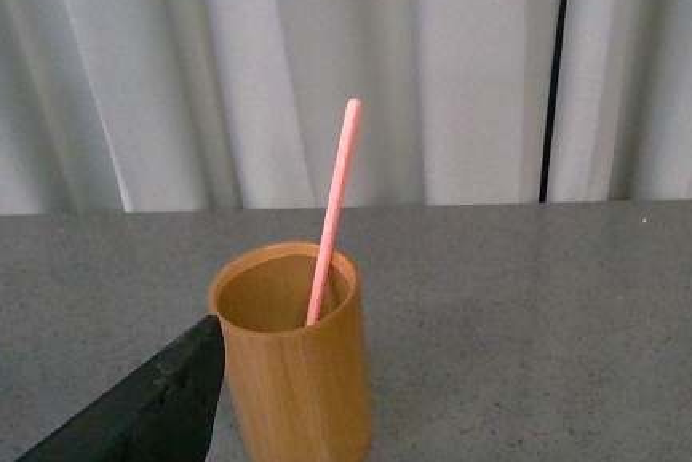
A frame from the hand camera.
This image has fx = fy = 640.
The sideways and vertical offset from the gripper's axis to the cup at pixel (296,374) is 3 inches to the left and 7 inches down.
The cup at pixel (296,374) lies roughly 10 inches from the fingertips.
